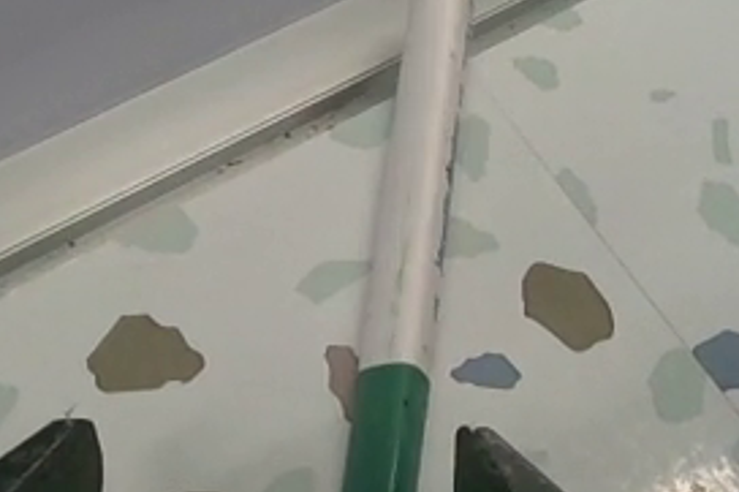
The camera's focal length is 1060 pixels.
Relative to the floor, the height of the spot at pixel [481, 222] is 0 millimetres.
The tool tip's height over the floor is 34 millimetres.
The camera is 178 millimetres above the floor.
